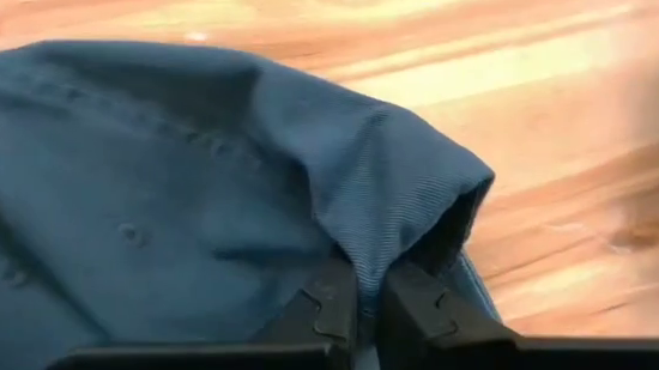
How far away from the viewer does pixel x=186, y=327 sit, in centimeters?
Approximately 13.0 centimetres.

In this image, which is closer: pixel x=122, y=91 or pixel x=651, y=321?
Pixel x=122, y=91 is closer to the camera.

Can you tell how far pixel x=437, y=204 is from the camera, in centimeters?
Approximately 10.5 centimetres.

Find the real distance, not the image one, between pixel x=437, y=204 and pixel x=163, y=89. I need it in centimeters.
My estimate is 9.3 centimetres.

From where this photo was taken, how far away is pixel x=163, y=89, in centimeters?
About 12.6 centimetres.

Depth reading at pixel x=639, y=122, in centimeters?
Maybe 13.6 centimetres.

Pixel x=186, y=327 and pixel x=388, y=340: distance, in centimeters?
Estimated: 8.1 centimetres.

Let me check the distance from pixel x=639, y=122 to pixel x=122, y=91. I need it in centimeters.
About 17.7 centimetres apart.

